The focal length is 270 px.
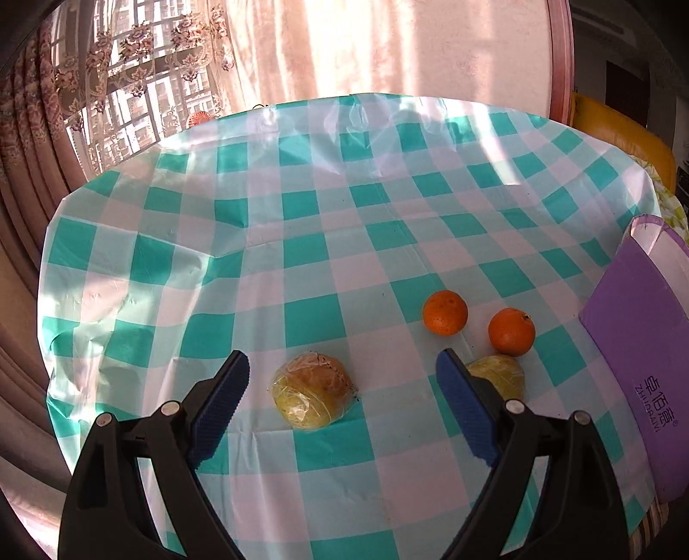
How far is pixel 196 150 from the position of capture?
384mm

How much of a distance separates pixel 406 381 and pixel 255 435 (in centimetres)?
12.9

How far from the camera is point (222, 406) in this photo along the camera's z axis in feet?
0.267

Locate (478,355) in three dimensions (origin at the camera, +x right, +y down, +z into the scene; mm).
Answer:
(119, 63, 207)

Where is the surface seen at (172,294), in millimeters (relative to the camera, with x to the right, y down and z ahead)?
(-217, 14, 286)

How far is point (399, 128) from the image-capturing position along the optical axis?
1.391ft

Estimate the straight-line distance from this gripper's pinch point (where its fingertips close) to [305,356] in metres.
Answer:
0.073

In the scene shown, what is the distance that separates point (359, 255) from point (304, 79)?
31.72 inches

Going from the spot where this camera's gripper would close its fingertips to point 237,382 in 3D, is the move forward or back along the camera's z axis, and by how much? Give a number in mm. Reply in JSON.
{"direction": "back", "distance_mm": 34}

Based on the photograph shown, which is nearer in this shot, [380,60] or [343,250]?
[343,250]

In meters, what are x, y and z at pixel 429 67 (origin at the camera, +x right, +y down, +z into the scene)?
(0.277, -0.699, 0.614)

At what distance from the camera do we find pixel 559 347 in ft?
0.636

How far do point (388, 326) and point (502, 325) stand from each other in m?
0.104

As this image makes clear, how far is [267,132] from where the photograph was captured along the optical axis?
0.401 m

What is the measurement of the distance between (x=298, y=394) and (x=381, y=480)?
86 millimetres

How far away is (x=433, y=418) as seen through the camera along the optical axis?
0.572ft

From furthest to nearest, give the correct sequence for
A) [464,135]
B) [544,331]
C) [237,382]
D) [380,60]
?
[380,60] → [464,135] → [544,331] → [237,382]

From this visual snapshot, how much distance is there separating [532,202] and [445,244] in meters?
0.238

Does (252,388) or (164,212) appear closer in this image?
(252,388)

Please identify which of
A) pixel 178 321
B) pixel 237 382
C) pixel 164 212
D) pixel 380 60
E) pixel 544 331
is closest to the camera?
pixel 237 382

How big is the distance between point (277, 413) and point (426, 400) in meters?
0.118

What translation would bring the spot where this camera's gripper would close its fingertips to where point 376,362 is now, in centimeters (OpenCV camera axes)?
(2.8, 3.2, 8.5)

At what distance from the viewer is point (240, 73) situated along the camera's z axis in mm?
790

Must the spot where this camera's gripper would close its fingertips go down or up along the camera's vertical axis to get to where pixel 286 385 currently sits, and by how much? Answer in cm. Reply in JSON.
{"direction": "down", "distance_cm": 3.8}

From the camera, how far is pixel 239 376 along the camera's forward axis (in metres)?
0.098

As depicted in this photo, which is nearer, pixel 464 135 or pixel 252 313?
pixel 252 313

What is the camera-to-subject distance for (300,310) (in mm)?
265
